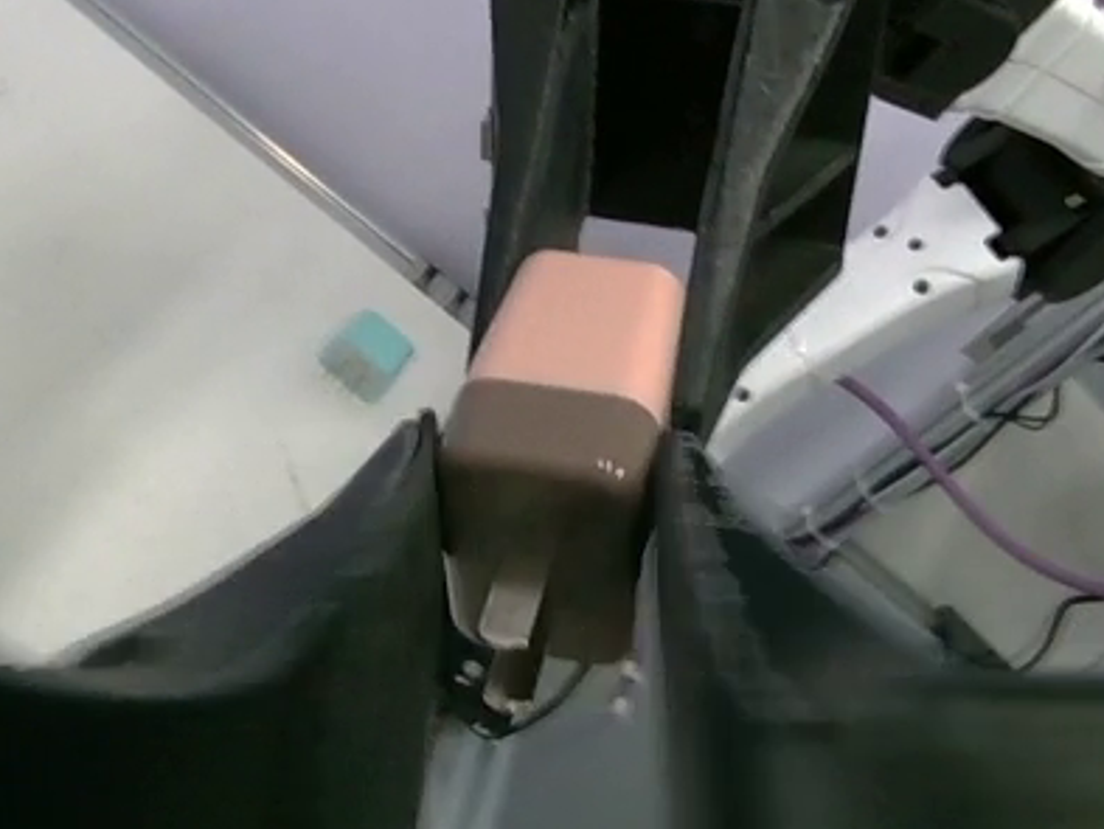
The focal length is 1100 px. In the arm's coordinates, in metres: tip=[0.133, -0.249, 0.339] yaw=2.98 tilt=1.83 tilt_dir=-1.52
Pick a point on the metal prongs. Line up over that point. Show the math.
Metal prongs: pixel (512, 630)
Spot straight below the gripper: (556, 449)
Gap right in the picture ≈ 0.003 m
Gap up in the picture ≈ -0.024 m
Picture right, in the arm's axes = (cos(yaw), sin(yaw)) = (cos(2.98), sin(2.98)) = (-0.987, 0.161)
Picture up, in the arm's axes = (-sin(yaw), cos(yaw)) = (-0.161, -0.987)
Move = gap right × picture right + gap up × picture up = 0.003 × (-0.987, 0.161) + (-0.024) × (-0.161, -0.987) = (0.001, 0.024) m
Goal = tip + move = (0.133, -0.249) + (0.001, 0.024) = (0.134, -0.225) m
Distance to move = √(0.001² + 0.024²) = 0.024 m
Lined up to begin with (within 0.02 m)? 0.024 ≥ 0.02, so no
